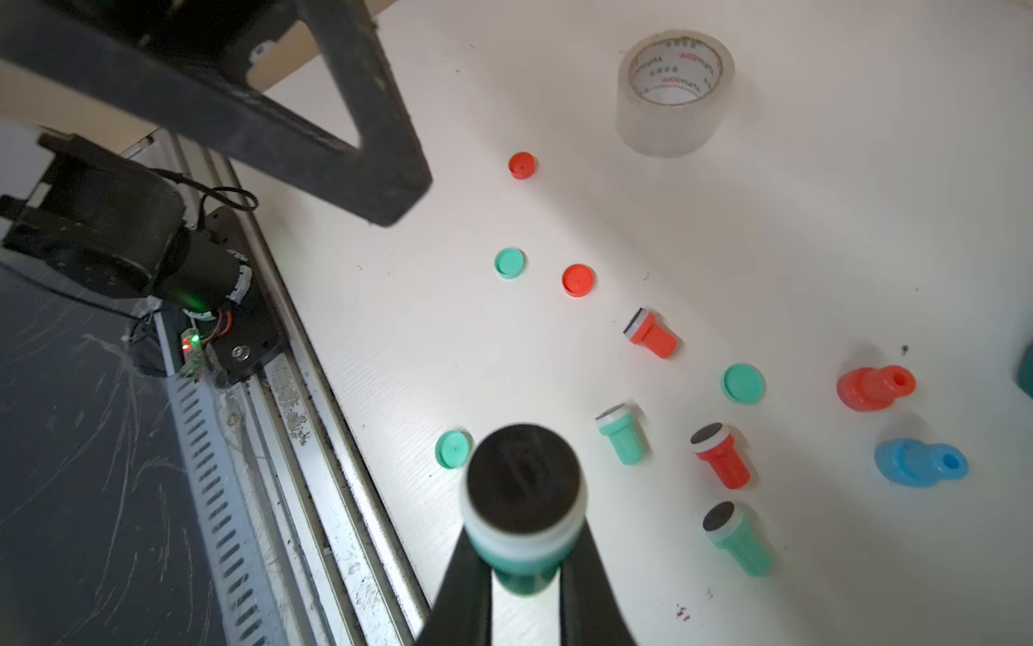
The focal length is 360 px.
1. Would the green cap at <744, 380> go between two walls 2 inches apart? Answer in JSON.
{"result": true}
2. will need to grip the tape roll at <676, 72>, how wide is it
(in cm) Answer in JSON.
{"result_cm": 9.5}
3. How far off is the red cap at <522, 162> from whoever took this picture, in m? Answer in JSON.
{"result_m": 0.370}
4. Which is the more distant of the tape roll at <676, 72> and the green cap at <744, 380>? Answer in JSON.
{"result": "tape roll"}
